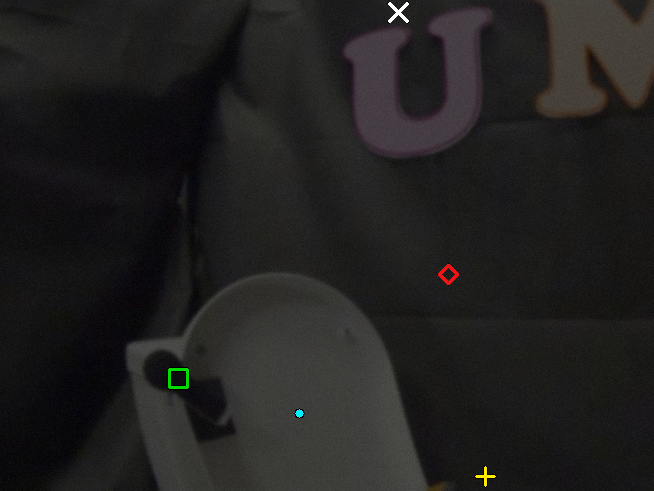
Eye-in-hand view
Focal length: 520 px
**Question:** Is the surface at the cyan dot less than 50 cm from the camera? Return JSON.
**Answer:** {"answer": false}

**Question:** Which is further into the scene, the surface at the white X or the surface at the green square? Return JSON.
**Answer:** {"answer": "surface at the white X"}

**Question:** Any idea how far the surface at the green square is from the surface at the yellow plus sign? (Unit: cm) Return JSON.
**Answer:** {"answer_cm": 57.4}

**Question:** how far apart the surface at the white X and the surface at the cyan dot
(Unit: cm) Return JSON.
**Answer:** {"answer_cm": 80.8}

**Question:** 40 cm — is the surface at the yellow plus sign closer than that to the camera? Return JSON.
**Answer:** {"answer": false}

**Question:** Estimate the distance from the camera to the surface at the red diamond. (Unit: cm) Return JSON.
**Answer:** {"answer_cm": 84.0}

